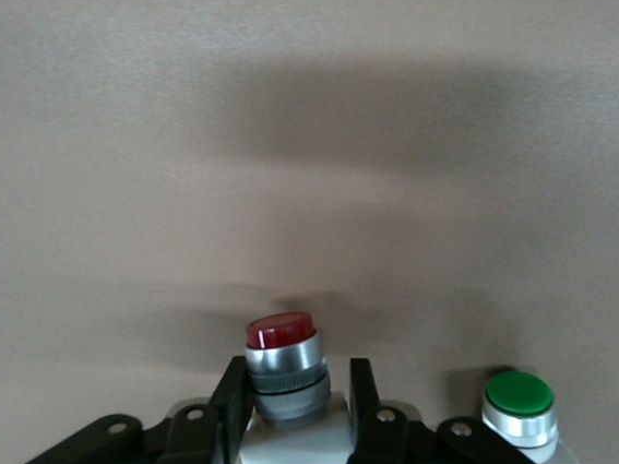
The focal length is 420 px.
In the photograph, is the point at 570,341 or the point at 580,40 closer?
the point at 580,40

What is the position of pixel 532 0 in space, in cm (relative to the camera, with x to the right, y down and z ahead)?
(7.3, -7.5, 13.5)

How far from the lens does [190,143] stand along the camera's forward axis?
15.2cm

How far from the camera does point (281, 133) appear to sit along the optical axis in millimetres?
150

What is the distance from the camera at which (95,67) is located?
14.5cm

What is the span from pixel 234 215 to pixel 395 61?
0.079 metres

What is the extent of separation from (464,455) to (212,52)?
0.140 metres

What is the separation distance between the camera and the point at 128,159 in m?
0.155

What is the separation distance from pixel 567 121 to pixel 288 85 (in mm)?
99

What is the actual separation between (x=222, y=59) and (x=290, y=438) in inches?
4.97

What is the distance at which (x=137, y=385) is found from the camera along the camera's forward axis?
7.29 inches

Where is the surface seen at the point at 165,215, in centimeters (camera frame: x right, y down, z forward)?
(-5.4, -0.6, 16.1)

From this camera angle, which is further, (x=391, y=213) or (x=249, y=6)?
(x=391, y=213)

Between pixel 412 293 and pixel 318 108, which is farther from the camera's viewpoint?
pixel 412 293

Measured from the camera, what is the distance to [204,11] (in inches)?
5.47

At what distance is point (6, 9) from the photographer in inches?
5.54

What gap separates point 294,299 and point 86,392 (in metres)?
0.102

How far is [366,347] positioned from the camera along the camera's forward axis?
176 millimetres

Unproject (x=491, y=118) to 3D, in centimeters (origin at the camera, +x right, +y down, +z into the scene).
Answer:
(6.4, -4.0, 14.6)

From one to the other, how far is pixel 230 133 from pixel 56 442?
16.5cm

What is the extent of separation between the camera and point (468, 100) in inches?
5.70
